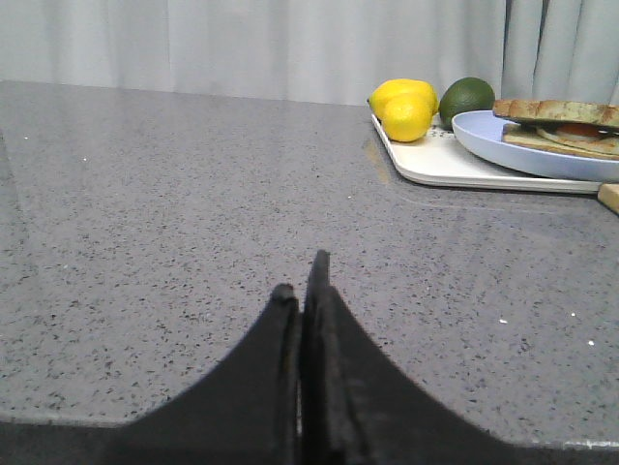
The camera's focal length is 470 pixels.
What's the z-distance of the point at 574,340 from the camera? Roughly is fine. Answer: About 10 inches.
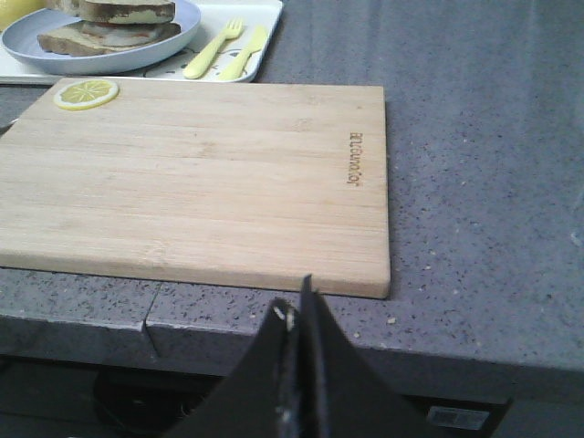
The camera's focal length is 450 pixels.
What's the z-distance of the point at 20,278 from the camera? Roughly is fine. Answer: About 11 inches.
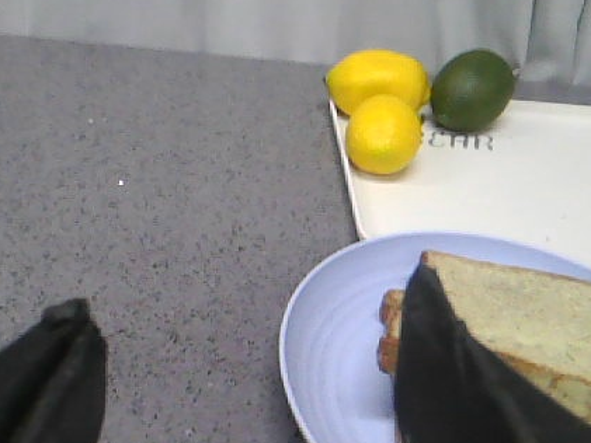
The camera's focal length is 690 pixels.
What's the z-distance of the point at 105,320 from the camera? Roughly is fine. Answer: About 15 inches.
